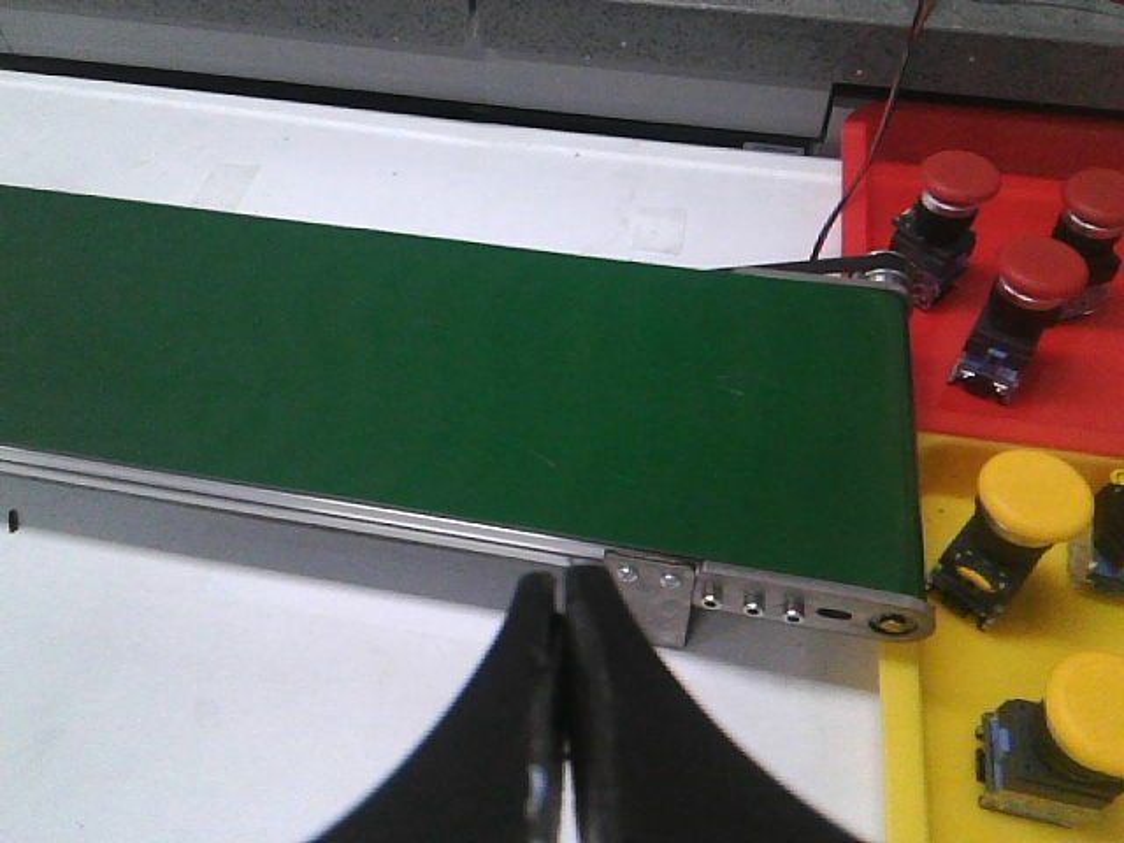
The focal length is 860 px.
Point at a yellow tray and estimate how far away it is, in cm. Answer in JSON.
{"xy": [942, 680], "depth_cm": 34.6}
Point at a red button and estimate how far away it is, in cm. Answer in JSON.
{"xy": [958, 176], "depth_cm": 42.0}
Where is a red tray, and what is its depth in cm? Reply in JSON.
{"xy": [1066, 404], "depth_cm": 42.8}
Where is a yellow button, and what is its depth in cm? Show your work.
Position in the image: (1037, 499)
Edges: (1012, 449), (1058, 542)
Span in pixels = √((1058 − 1012)² + (542 − 449)²) = 104 px
True span ≈ 3.6 cm
Depth = focal length × true span ÷ span in pixels = 860 × 3.6 ÷ 104 = 29.8 cm
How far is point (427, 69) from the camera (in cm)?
58.1
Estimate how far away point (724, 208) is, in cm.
53.3
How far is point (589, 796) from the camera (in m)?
0.073
